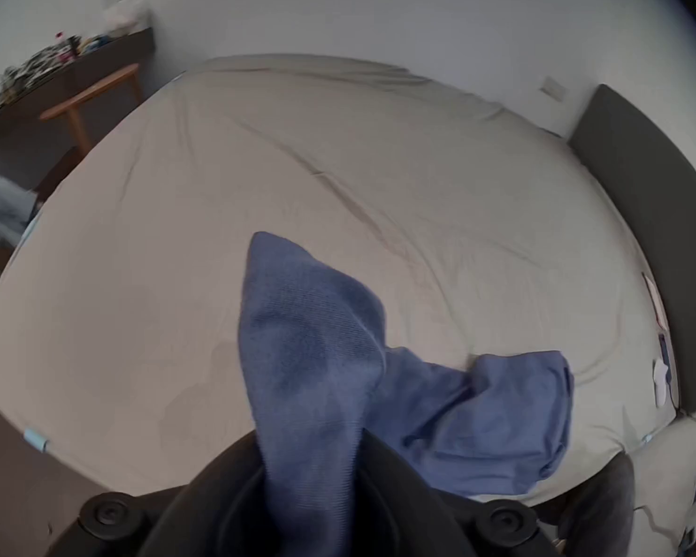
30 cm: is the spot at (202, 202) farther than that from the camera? Yes.
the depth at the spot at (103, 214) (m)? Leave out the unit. 0.318
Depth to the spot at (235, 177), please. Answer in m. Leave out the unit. 0.398
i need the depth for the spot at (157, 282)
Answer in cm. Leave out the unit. 27.9
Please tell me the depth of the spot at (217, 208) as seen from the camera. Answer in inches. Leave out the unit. 14.0
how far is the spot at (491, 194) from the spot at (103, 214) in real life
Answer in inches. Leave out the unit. 29.4
